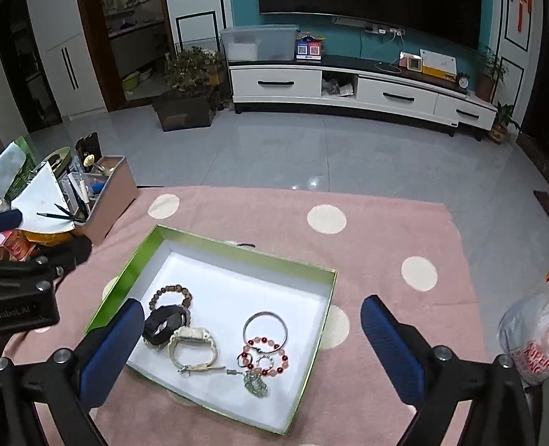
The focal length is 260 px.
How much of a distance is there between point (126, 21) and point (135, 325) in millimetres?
4289

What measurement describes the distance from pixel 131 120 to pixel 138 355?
7.199ft

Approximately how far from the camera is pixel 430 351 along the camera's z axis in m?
0.071

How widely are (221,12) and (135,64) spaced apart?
1777 mm

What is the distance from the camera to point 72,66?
1.678 metres

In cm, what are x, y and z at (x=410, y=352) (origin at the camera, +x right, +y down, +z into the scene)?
(4.8, 4.4, 7.4)

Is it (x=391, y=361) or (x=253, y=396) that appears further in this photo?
(x=253, y=396)

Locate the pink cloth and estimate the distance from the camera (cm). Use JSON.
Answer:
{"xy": [385, 246], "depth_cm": 43.2}

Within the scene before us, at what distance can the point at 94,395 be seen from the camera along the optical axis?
2.24 inches

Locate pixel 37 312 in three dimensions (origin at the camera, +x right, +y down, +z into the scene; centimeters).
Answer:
(-10.7, 4.1, 7.7)

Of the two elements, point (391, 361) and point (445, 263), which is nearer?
point (391, 361)

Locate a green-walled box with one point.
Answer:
(313,348)

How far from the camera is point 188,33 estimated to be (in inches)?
60.57

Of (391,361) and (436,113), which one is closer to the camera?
(391,361)

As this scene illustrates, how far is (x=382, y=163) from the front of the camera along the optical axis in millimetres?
1362

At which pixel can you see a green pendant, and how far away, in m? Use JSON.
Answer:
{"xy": [255, 384], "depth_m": 0.281}

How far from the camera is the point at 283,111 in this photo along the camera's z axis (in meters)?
1.749

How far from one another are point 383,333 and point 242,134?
63.67 inches

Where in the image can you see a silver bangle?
(265, 328)

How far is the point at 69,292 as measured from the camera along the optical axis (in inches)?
14.39

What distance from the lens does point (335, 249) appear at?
0.432 meters

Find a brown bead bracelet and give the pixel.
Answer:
[170,295]

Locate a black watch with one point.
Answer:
(166, 325)
